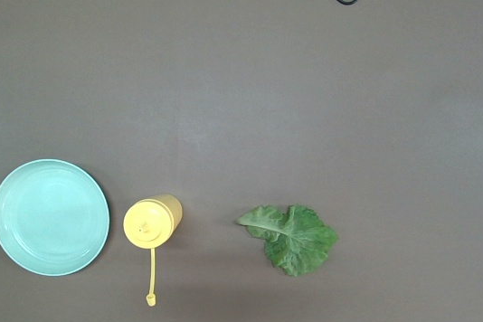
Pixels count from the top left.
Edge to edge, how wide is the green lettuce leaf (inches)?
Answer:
About 5.7 in.
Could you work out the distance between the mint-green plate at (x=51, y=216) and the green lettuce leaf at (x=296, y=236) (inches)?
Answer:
About 16.7 in.
